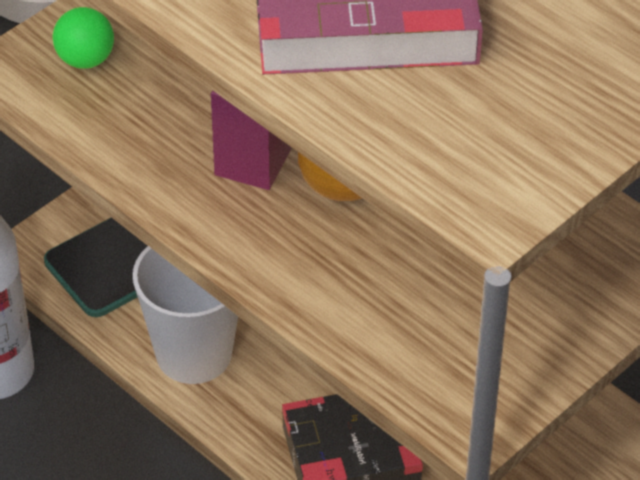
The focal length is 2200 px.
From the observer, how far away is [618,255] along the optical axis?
1.437 meters

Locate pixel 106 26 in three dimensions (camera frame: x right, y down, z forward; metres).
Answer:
(-0.148, -0.148, 1.529)

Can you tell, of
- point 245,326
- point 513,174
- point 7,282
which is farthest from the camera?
point 245,326

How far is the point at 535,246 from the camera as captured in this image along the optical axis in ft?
3.888

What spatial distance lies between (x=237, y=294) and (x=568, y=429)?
1.002 feet

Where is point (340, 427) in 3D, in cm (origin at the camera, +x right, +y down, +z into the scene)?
(1.4, 13.2, 155.0)

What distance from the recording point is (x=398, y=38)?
1258 millimetres

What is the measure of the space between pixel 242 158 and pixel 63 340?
275 millimetres

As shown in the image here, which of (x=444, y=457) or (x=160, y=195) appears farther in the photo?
(x=160, y=195)

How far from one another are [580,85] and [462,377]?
0.213m

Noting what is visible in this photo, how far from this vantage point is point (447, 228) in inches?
46.92

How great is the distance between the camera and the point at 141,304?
61.35 inches

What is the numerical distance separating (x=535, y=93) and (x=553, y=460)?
39.2cm

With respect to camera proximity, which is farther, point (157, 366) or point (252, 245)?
point (157, 366)

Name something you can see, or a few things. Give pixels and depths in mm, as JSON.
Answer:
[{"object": "cup", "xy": [183, 335], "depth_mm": 1555}]

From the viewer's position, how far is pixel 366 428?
5.084 ft

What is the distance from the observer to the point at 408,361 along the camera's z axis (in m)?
1.379

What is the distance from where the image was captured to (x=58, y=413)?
5.287 ft
